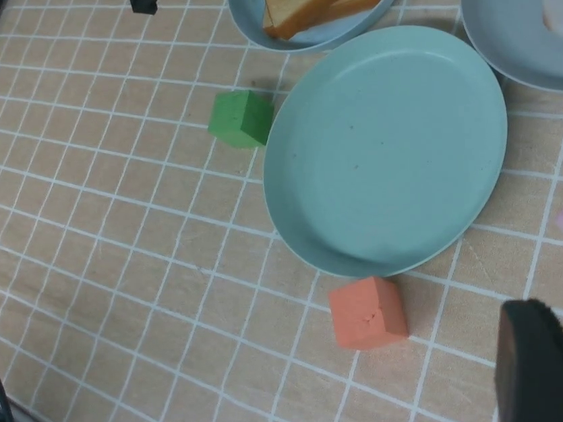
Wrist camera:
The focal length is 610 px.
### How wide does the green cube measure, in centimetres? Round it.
Edge to edge, the green cube spans 5 cm.

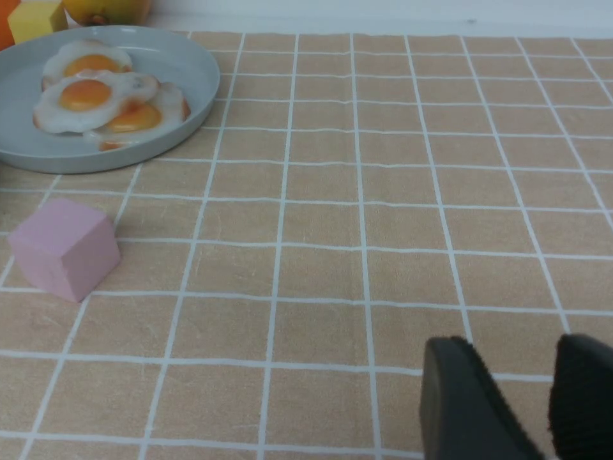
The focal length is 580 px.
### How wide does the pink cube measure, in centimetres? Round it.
Edge to edge, the pink cube spans 5 cm.

